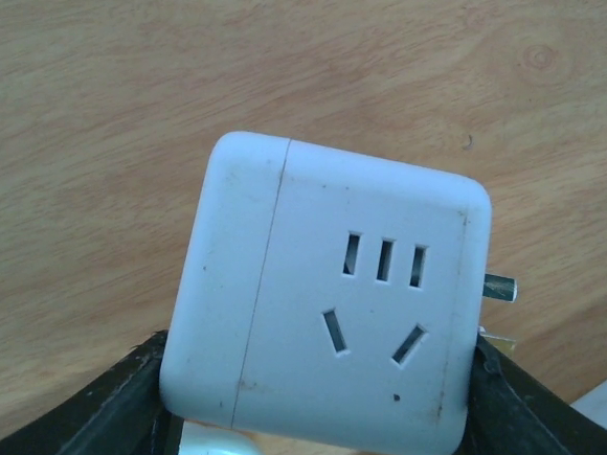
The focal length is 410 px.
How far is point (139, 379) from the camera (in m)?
0.073
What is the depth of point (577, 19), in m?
0.157
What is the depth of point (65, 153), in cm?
12.8
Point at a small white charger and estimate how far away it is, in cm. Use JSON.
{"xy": [323, 326], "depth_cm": 7.4}
